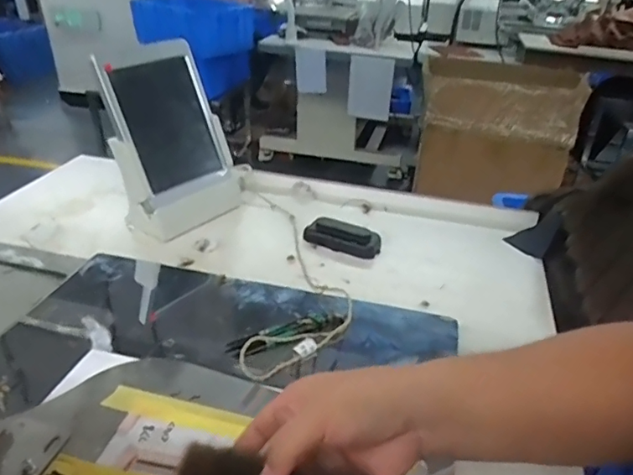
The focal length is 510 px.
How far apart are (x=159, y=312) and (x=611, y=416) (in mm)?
437

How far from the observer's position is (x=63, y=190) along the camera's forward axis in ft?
2.72

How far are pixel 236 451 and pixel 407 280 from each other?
343mm

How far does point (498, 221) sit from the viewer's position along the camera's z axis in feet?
2.58

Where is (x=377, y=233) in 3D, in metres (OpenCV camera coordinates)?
(0.088, -0.005, 0.726)

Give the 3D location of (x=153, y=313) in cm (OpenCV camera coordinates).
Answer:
(-17.7, 8.3, 56.6)

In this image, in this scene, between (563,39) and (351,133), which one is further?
(351,133)

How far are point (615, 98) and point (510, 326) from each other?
201.4cm

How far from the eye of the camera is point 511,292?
65.8cm

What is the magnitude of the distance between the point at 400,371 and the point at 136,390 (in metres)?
0.26

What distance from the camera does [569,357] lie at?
1.205 ft

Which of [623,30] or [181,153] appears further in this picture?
[623,30]

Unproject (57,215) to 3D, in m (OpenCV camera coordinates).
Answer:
(-0.379, -0.033, 0.771)

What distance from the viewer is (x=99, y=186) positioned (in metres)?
0.84

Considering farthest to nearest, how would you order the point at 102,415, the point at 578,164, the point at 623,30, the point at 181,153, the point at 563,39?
the point at 578,164 > the point at 563,39 > the point at 623,30 > the point at 181,153 > the point at 102,415

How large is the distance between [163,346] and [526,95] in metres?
1.92

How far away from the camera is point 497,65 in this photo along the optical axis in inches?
89.13

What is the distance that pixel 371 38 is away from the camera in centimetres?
256.9

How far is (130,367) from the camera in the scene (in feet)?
1.63

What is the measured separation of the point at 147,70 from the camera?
68.5cm

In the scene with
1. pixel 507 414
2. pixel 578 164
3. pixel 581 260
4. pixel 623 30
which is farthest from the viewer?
pixel 578 164

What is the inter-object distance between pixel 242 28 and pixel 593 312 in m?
2.21

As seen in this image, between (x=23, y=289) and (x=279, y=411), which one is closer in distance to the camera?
(x=279, y=411)
